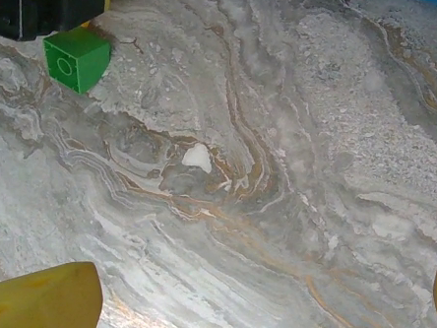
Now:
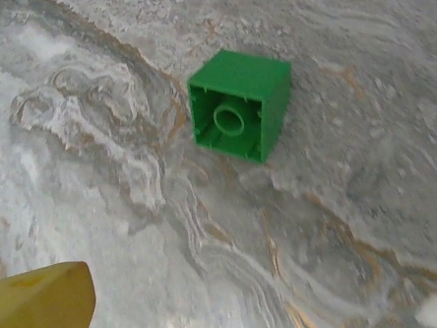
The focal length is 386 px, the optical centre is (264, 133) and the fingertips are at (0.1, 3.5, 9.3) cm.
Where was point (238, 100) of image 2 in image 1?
[66, 56]
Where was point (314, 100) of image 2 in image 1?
[119, 60]
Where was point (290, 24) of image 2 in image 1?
[102, 19]
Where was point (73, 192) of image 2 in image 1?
out of view
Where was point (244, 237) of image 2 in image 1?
[91, 143]
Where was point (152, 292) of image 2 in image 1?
[42, 187]
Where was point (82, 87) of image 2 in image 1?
out of view
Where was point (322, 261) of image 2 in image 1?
[133, 145]
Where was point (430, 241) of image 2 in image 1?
[185, 122]
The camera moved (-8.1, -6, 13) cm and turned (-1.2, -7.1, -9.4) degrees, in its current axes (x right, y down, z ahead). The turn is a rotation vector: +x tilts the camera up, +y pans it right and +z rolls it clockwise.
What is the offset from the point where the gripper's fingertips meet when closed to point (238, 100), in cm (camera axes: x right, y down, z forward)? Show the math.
In image 1: (66, 56)
Lens distortion: small
Without the rotation = (66, 56) rotated by (1.2, 7.1, 9.4) degrees = (137, 26)
Disparity in x = 137 - 238 = -101 px
Pixels from centre = 137 - 264 = -127 px
Depth = (focal length * move right - pixels from centre * move ahead) / disparity = (386 * (-8.1) - (-127) * 13) / (-101) = (-3126.6 - (-1651)) / (-101) = -1475.6 / (-101) = 14.6 cm
Right of the camera = (x - centre x) * depth / focal length = (238 - 264) * 14.6 / 386 = -1.0 cm
Down from the camera = (y - centre y) * depth / focal length = (100 - 133) * 14.6 / 386 = -1.2 cm
From the fingertips = (right, down, depth) - fingertips = (-1.0, -1.2, 14.6) - (0.1, 3.5, 9.3) = (-1.1, -4.7, 5.3) cm
Between the fingers? no
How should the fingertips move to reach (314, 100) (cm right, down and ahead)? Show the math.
In image 1: (119, 60)
Lens distortion: small
Without the rotation = (119, 60) rotated by (1.2, 7.1, 9.4) degrees = (185, 36)
Disparity in x = 185 - 314 = -129 px
Pixels from centre = 185 - 264 = -79 px
Depth = (focal length * move right - pixels from centre * move ahead) / disparity = (386 * (-8.1) - (-79) * 13) / (-129) = (-3126.6 - (-1027)) / (-129) = -2099.6 / (-129) = 16.3 cm
Right of the camera = (x - centre x) * depth / focal length = (314 - 264) * 16.3 / 386 = 2.1 cm
Down from the camera = (y - centre y) * depth / focal length = (100 - 133) * 16.3 / 386 = -1.4 cm
From the fingertips = (right, down, depth) - fingertips = (2.1, -1.4, 16.3) - (0.1, 3.5, 9.3) = (2.0, -4.9, 7.0) cm
Between the fingers? no
